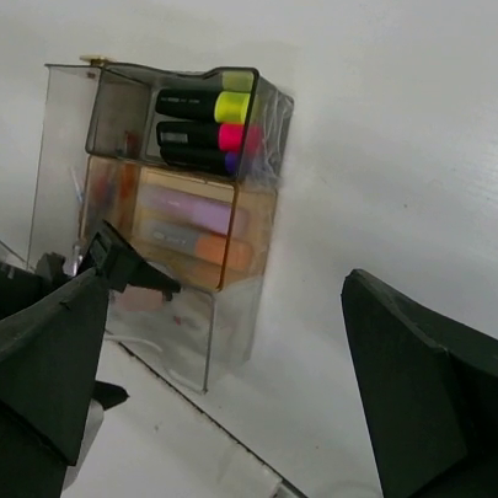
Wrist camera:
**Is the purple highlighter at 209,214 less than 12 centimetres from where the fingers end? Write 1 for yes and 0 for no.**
0

